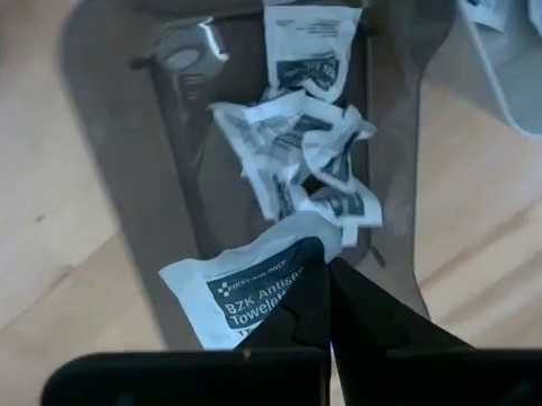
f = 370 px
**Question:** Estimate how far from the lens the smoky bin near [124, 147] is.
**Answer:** 21.7 centimeters.

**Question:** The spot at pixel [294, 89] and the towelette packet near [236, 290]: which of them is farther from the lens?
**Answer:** The spot at pixel [294, 89].

